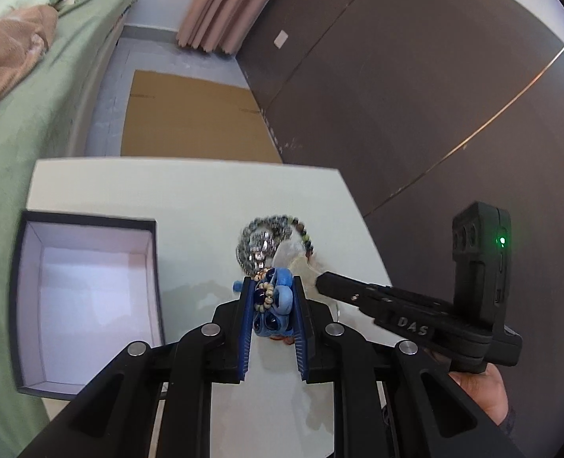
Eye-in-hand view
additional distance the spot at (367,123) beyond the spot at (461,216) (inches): 22.3
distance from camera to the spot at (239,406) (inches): 6.6
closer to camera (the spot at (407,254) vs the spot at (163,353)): spot at (163,353)
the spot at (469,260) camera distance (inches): 5.6
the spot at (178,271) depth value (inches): 7.9
